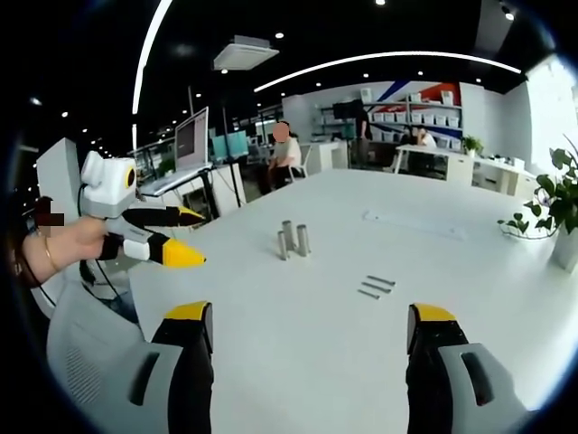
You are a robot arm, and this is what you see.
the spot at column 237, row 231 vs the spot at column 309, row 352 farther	spot at column 237, row 231
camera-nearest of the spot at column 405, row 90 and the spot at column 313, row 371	spot at column 313, row 371
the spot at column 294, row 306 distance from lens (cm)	27.3
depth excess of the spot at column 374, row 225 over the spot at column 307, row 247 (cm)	8.5
